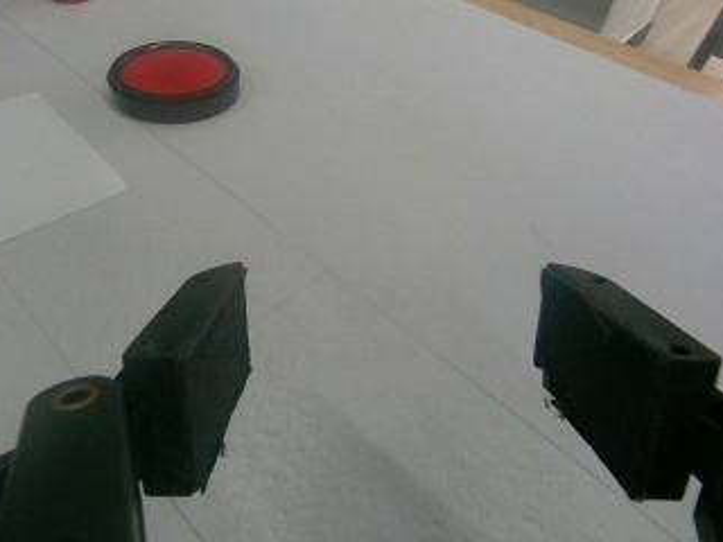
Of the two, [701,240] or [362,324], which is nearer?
[362,324]

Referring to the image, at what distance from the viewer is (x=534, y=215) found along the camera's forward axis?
0.23m

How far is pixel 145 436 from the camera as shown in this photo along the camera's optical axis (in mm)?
68

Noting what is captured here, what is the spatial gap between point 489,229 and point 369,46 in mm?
183

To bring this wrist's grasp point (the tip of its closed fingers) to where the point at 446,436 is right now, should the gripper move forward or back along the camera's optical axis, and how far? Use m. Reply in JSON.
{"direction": "forward", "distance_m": 0.040}

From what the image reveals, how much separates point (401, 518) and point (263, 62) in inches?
10.63

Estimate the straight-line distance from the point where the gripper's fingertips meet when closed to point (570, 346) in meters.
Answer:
0.04

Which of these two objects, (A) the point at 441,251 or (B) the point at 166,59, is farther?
(B) the point at 166,59

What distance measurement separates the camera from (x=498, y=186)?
0.24 meters

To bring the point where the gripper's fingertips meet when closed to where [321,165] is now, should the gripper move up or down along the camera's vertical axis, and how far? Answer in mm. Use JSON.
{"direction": "up", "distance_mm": 57}

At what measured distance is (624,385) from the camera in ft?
0.24

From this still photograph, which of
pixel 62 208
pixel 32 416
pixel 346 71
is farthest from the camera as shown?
pixel 346 71

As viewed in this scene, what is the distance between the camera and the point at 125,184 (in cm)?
21.6

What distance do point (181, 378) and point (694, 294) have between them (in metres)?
0.21

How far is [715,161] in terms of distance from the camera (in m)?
0.27

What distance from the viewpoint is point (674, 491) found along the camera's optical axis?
7.2cm

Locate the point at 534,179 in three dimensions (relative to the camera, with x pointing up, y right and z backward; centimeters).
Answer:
(4.6, 8.6, -24.7)

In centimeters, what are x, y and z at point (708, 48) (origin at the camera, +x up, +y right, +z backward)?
(54.9, 85.4, -122.2)

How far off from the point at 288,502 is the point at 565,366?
8.7cm

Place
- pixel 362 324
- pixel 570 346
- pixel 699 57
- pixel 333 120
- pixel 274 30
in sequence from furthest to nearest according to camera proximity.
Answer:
pixel 699 57 > pixel 274 30 > pixel 333 120 > pixel 362 324 > pixel 570 346

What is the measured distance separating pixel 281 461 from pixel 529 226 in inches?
5.85

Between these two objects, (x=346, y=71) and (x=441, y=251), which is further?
(x=346, y=71)

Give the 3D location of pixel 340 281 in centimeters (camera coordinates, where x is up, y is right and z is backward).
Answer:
(-0.4, -0.8, -19.1)

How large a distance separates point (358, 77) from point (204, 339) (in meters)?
0.26

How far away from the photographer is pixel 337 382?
0.16 meters

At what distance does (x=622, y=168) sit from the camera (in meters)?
0.26

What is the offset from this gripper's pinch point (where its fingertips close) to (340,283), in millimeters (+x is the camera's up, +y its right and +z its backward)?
(2, -14, -78)
